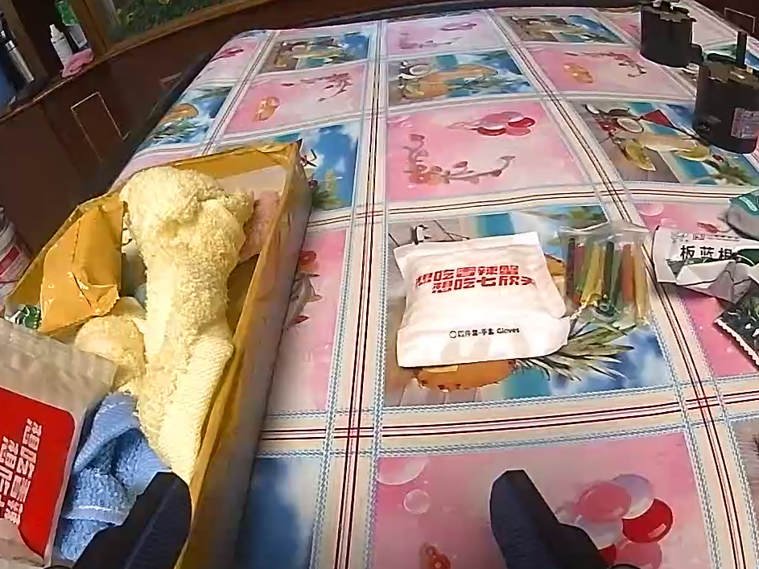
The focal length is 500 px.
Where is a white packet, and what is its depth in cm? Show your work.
Position in the image: (482, 300)
Endpoints: (405, 307), (559, 292)
Apparent size = √((559 − 405)² + (307 − 292)²) = 155 px
True size ≈ 7.2 cm
Distance from the camera = focal length × true size / apparent size = 500 × 7.2 / 155 = 23.2 cm
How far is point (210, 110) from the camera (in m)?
0.47
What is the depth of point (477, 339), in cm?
20.9
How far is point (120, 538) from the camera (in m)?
0.08
